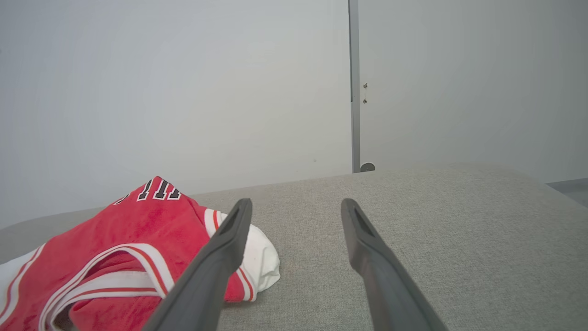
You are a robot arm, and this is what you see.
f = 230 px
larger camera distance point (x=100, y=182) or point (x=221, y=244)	point (x=100, y=182)
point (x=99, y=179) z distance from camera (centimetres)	60.6
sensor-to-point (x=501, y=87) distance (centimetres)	55.5
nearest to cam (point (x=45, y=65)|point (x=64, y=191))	point (x=45, y=65)
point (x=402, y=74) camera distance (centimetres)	54.3
